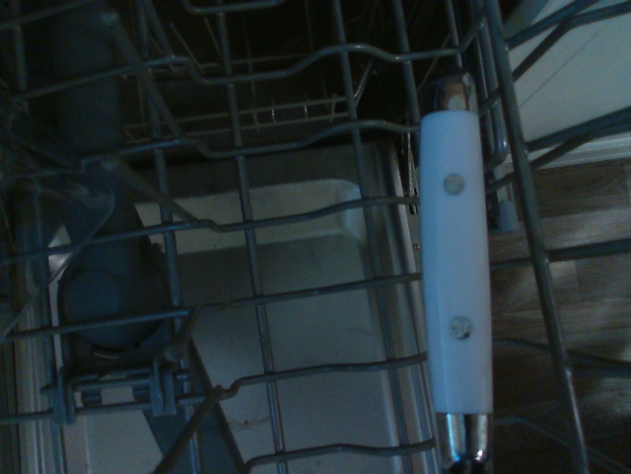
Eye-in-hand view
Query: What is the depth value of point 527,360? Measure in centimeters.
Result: 94.6cm.
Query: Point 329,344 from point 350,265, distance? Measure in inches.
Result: 2.9in.
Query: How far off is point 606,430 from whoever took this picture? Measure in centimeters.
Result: 94.7cm.
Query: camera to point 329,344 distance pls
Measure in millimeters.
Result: 540mm.
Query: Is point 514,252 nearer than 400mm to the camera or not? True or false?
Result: False.
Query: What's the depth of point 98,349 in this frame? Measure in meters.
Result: 0.255m.
